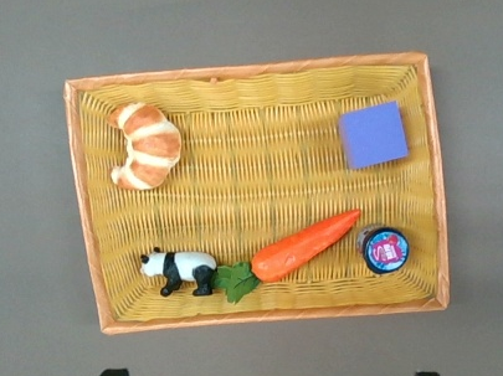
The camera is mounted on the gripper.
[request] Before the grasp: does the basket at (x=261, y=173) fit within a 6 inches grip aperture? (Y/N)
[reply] N
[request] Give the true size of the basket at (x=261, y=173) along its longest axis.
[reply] Around 39.7 centimetres
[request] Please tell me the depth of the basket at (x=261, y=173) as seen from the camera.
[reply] Around 58.5 centimetres
